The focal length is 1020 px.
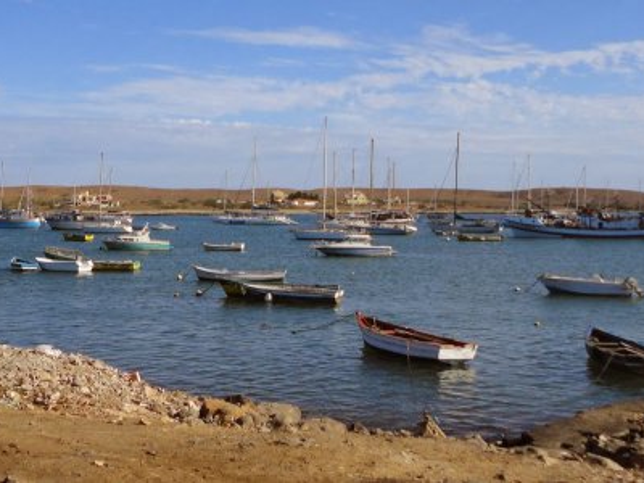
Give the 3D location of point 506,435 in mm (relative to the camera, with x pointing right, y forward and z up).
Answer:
(3963, 22244, -4181)

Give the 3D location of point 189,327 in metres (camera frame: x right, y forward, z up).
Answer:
(-5.23, 40.06, -3.39)

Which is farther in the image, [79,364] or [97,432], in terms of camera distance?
[79,364]

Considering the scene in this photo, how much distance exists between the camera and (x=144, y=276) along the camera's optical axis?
214 feet

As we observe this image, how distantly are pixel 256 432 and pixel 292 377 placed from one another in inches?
448

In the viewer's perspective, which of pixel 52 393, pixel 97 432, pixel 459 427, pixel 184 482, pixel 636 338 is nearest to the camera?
pixel 184 482

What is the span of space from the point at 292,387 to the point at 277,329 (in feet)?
40.0

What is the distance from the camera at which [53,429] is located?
16.2 m

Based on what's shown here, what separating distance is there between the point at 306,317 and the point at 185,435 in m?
27.0

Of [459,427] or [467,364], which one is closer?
[459,427]

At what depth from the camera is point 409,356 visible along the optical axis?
103ft

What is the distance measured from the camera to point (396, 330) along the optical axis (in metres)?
33.5

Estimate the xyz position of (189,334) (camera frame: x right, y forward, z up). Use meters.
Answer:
(-4.98, 38.13, -3.47)

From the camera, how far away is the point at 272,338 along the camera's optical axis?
122ft

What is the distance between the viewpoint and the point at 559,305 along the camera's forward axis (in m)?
50.0

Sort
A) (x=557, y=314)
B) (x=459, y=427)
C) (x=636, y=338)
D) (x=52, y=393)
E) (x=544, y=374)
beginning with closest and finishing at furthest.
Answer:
(x=52, y=393), (x=459, y=427), (x=544, y=374), (x=636, y=338), (x=557, y=314)

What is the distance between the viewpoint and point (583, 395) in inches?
1074

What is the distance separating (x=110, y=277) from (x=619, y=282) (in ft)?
99.6

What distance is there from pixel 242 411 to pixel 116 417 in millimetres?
3149

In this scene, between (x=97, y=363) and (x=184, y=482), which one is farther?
(x=97, y=363)

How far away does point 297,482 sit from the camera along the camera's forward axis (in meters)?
13.9

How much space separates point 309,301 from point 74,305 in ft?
36.6

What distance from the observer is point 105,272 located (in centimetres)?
6712
